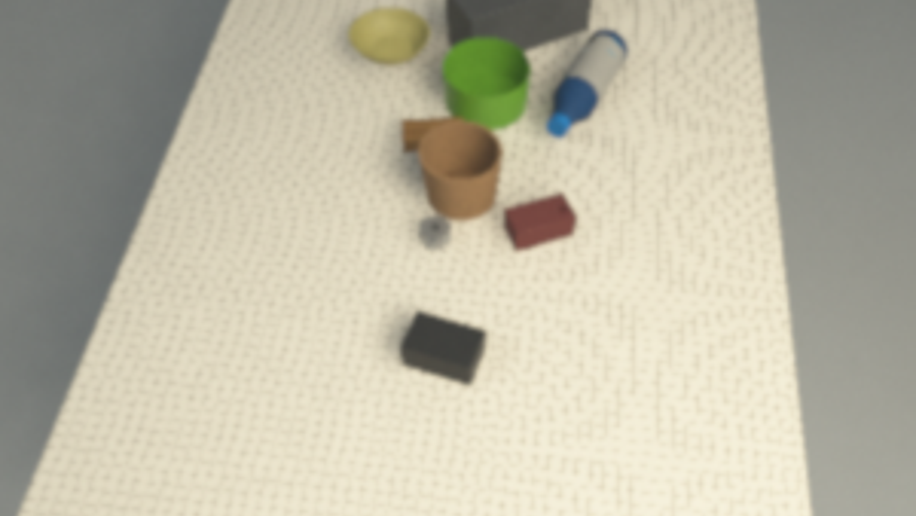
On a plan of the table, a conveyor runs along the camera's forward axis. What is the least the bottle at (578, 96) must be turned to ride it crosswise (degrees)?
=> 63
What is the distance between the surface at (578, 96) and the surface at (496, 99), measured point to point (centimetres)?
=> 10.9
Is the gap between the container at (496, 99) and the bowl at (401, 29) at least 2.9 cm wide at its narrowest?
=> Yes.
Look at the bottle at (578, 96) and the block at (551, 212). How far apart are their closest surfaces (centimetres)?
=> 11.0
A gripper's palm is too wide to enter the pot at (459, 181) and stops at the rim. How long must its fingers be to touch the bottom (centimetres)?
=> 7.5
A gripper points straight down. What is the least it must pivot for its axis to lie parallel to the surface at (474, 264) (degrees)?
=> 90
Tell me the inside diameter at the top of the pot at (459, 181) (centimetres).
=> 9.3
